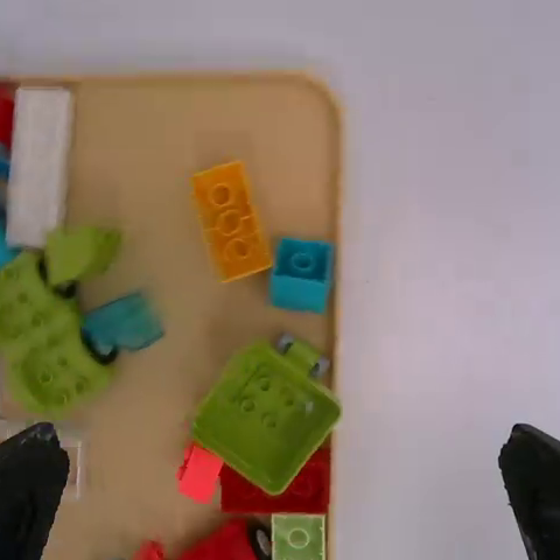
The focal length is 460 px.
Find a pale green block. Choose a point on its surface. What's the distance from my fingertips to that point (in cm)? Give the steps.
Where the fingertips would meet: pixel (280, 449), depth ≈ 9.5 cm
Pale green block: pixel (299, 538), depth ≈ 28.1 cm
Forward = object depth - fingertip depth = 28.1 - 9.5 = 18.6 cm
Right of the fingertips ≈ 1.2 cm
Down from the fingertips ≈ 12.3 cm
Distance = √(forward² + right² + down²) = √(18.6² + 1.2² + 12.3²) = 22.3 cm
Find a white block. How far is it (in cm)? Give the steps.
Location: (36, 162)
Edges: (33, 247), (46, 87)
Span in pixels = √((46 - 33)² + (247 - 87)²) = 161 px
True span ≈ 9.6 cm
Distance = focal length · true span / span in pixels = 460 · 9.6 / 161 = 27.4 cm
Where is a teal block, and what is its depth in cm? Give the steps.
Location: (301, 277)
Edges: (297, 311), (305, 240)
Span in pixels = √((305 - 297)² + (311 - 240)²) = 71 px
True span ≈ 4.2 cm
Distance = focal length · true span / span in pixels = 460 · 4.2 / 71 = 27.2 cm
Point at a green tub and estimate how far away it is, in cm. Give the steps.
Location: (267, 418)
Edges: (231, 466), (314, 348)
Span in pixels = √((314 - 231)² + (466 - 348)²) = 144 px
True span ≈ 8.1 cm
Distance = focal length · true span / span in pixels = 460 · 8.1 / 144 = 25.9 cm
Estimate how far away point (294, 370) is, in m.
0.246
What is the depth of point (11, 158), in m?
0.282
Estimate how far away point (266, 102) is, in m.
0.277
